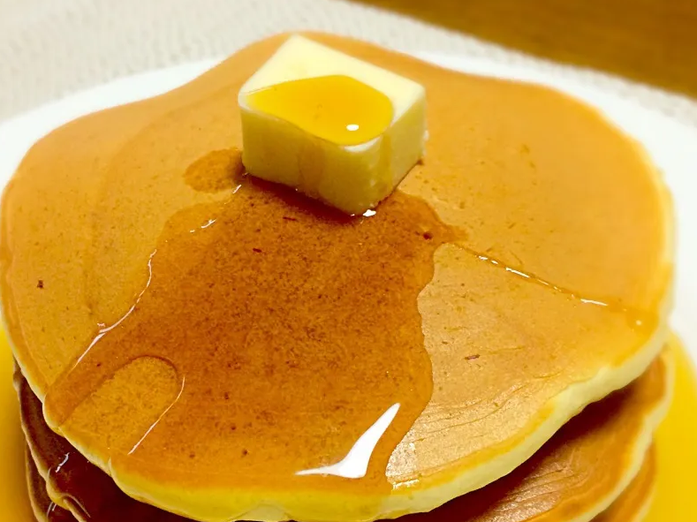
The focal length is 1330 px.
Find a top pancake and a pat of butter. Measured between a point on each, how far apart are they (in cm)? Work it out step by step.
Top pancake: pixel (331, 300), depth ≈ 23.7 cm
Pat of butter: pixel (330, 124), depth ≈ 24.3 cm
Offset across the image ≈ 3.3 cm
Depth offset = 24.3 − 23.7 = 0.6 cm
Total distance = √(offset across the image² + depth offset²) = √(3.3² + 0.6²) = 3.4 cm
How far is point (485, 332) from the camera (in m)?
0.24
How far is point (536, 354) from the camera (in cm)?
23.3
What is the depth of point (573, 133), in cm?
26.9
